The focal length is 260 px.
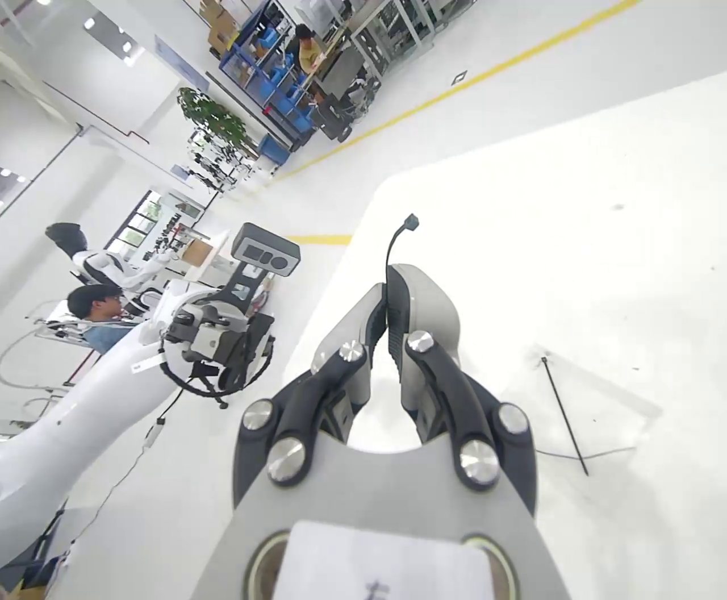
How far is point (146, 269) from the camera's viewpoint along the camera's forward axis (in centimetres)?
234.7

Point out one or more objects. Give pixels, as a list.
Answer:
- black zip tie (390, 250)

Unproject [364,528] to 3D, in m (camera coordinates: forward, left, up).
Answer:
(0.049, 0.004, -0.048)

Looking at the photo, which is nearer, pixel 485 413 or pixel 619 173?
pixel 485 413

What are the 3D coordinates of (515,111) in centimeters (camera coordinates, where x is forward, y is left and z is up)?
(153.6, -79.3, 103.1)

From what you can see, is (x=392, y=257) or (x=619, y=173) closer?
(x=619, y=173)

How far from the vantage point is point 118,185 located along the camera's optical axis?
5079 millimetres

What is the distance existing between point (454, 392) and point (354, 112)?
431.7 cm

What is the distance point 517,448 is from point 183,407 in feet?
11.904

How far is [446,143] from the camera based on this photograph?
1837mm

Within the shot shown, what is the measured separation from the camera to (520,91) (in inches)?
62.80

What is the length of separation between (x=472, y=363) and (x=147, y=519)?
10.541ft

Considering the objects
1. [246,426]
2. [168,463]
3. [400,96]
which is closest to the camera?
[246,426]

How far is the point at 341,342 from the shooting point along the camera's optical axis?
8.9 centimetres

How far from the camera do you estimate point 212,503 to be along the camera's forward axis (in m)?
1.625

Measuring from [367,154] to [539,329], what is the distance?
2855mm

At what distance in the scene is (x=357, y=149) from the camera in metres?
3.020

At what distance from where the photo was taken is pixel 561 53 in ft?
4.991
